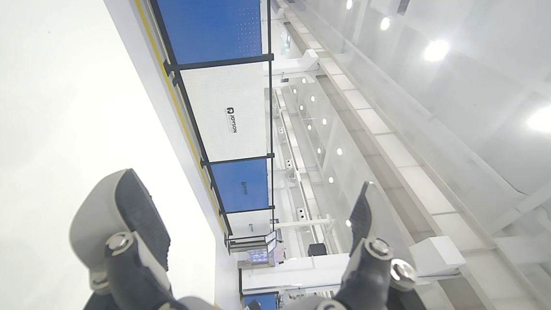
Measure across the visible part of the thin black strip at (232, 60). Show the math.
True size ≈ 98.0 cm
Edge pixels: (171, 68), (273, 56)
Size in pixels = √((273 − 171)² + (68 − 56)²) = 103 px
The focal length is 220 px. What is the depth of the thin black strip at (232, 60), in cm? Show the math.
Distance = focal length × true size ÷ size in pixels = 220 × 98.0 ÷ 103 = 209.3 cm
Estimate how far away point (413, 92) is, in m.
3.929
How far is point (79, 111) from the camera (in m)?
0.273
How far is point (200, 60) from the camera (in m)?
2.101
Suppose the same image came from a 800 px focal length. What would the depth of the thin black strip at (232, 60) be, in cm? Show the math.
Distance = focal length × true size ÷ size in pixels = 800 × 98.0 ÷ 103 = 761.2 cm
